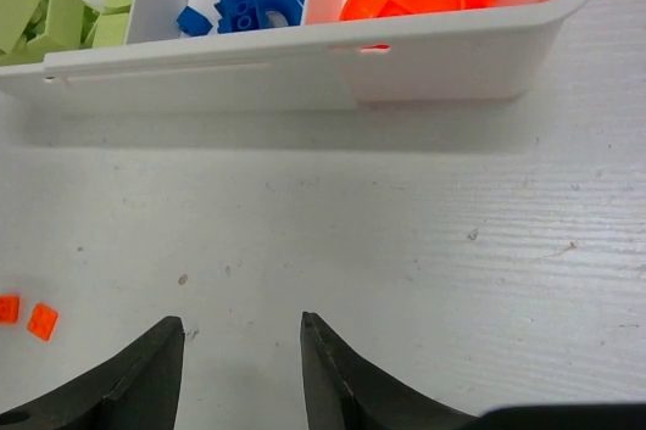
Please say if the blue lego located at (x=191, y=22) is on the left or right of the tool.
Left.
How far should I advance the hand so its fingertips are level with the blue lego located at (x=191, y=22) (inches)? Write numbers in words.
Seven inches.
